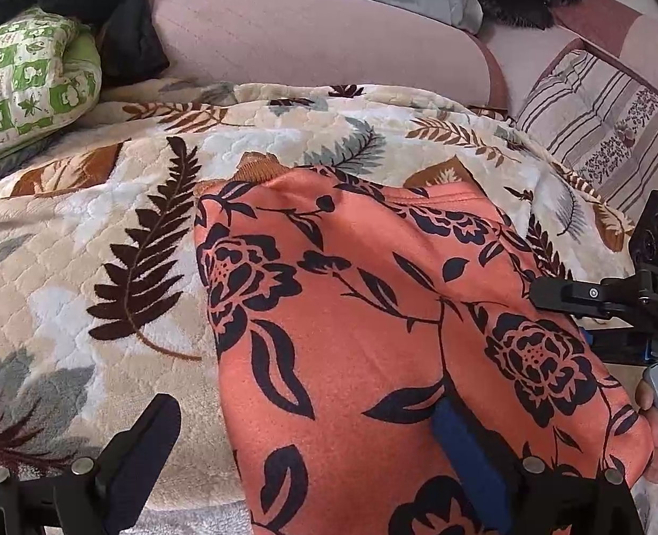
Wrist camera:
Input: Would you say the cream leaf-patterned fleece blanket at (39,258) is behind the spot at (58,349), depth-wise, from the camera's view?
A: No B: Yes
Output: B: Yes
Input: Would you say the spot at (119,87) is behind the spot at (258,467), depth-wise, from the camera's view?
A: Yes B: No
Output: A: Yes
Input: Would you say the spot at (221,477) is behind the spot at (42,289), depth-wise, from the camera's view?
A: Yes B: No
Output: B: No
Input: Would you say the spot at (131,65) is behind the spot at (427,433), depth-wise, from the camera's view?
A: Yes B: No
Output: A: Yes
